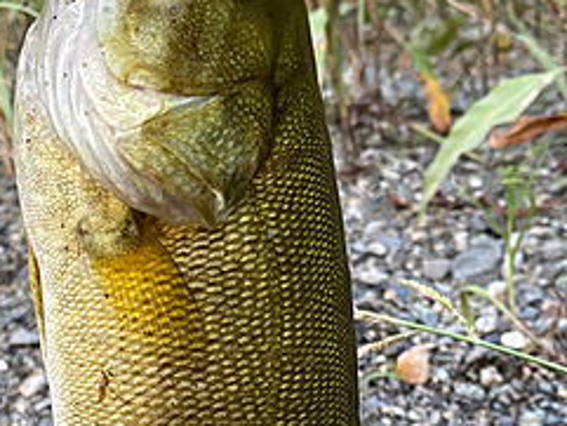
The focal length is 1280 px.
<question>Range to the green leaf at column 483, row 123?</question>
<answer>Somewhere near 617 mm.</answer>
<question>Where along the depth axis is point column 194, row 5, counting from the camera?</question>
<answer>I'd estimate 345 mm.</answer>
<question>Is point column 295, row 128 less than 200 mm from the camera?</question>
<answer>no</answer>
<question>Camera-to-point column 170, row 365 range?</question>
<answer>354 mm.</answer>
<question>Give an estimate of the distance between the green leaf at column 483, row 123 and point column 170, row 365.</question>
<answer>It comes to 318 mm.</answer>
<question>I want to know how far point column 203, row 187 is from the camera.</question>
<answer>Depth: 348 mm.</answer>
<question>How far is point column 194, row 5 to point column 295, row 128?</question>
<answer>About 44 mm.</answer>
